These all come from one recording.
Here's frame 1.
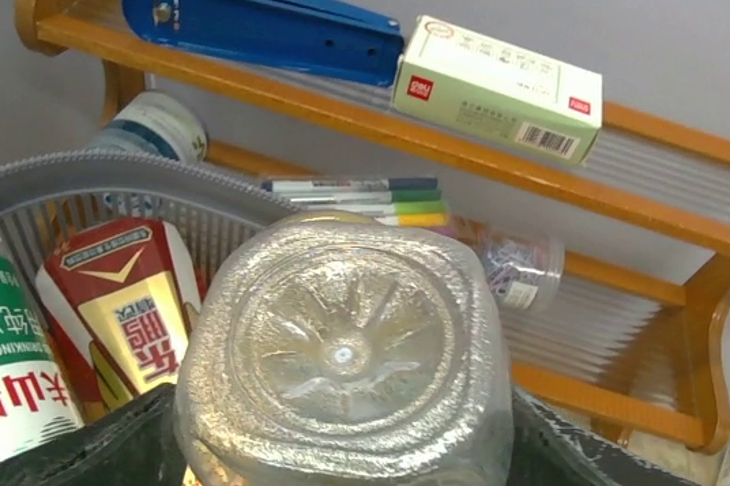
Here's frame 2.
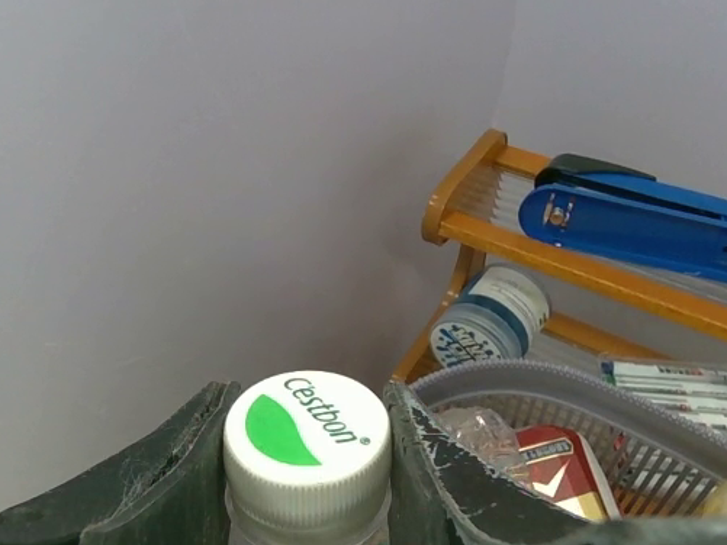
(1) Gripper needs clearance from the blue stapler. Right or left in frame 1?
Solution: Right
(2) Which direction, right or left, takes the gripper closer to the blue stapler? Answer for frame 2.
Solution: Right
